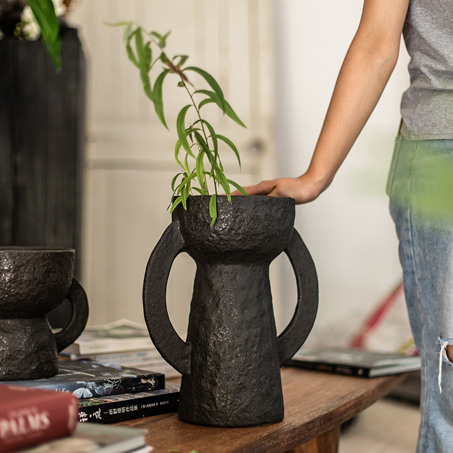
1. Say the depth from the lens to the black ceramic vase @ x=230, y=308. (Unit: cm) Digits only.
107.9
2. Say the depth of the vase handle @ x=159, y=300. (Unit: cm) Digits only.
108.0
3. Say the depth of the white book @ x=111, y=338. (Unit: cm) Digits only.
149.0
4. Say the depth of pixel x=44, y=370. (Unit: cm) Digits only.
115.3
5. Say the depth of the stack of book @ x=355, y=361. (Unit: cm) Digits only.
159.0
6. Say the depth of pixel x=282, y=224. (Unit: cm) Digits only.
109.3
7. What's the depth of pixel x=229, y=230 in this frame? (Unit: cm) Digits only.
105.9
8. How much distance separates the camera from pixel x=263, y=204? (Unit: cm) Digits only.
106.9
